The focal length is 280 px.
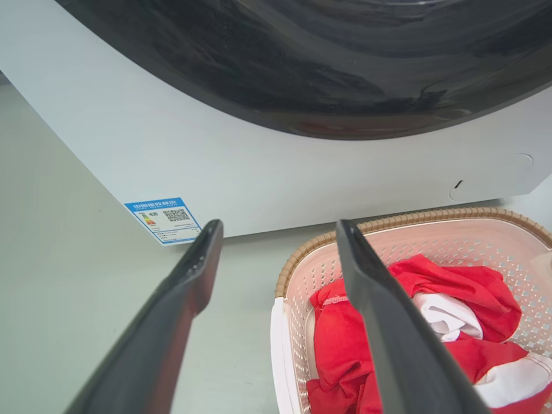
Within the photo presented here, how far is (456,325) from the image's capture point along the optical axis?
0.297 metres

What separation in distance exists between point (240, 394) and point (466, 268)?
0.316 meters

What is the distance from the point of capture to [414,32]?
0.178 m

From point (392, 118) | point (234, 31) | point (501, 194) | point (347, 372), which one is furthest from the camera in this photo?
point (501, 194)

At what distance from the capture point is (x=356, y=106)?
8.03 inches

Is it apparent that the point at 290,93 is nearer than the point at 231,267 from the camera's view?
Yes

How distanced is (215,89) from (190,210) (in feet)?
0.540

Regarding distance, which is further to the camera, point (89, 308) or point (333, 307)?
point (89, 308)

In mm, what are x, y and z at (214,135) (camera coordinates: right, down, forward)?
(-51, -59, 234)

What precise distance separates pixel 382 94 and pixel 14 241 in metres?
0.636

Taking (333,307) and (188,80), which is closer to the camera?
(188,80)

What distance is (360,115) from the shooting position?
211 mm

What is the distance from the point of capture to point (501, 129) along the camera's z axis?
261 millimetres

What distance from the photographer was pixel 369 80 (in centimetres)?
19.1

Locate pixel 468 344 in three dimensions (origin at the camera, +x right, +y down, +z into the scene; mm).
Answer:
(203, 144, 281)

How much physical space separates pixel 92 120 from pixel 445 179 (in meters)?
0.350

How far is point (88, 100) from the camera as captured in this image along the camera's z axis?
0.657 feet

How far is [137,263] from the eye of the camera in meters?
0.449

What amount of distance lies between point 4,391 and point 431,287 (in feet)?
1.879

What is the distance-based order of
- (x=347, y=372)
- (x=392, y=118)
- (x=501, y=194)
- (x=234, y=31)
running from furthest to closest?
1. (x=501, y=194)
2. (x=347, y=372)
3. (x=392, y=118)
4. (x=234, y=31)

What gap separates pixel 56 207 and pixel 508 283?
28.62 inches

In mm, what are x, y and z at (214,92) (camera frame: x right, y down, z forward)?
(-39, -73, 183)

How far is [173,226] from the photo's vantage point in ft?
1.111
